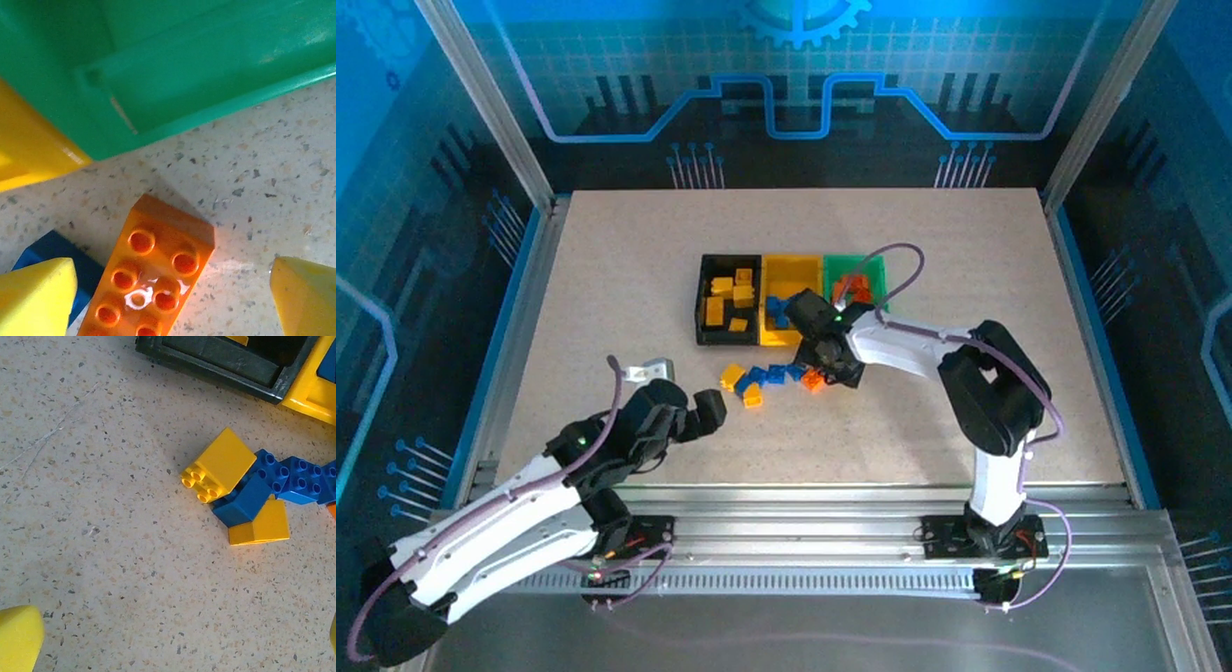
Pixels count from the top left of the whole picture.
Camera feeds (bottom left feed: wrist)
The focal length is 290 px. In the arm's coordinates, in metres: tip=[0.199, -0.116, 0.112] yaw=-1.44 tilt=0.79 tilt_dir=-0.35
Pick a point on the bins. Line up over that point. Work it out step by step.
Bins: pixel (204, 362)
Spot straight below the gripper: (118, 600)
Error right in the image ≈ 0.046 m
Error up in the image ≈ 0.162 m
Image right, in the arm's axes = (cos(yaw), sin(yaw)) = (cos(-1.44), sin(-1.44)) = (0.130, -0.991)
Image up, in the arm's axes = (-sin(yaw), cos(yaw)) = (0.991, 0.130)
Move = error right × image right + error up × image up = 0.046 × (0.130, -0.991) + 0.162 × (0.991, 0.130) = (0.167, -0.025) m
New position = tip + move = (0.199, -0.116) + (0.167, -0.025) = (0.366, -0.141) m
Distance to move = √(0.167² + (-0.025)²) = 0.169 m
Lined up before moving (within 0.02 m)? 0.169 ≥ 0.02, so no
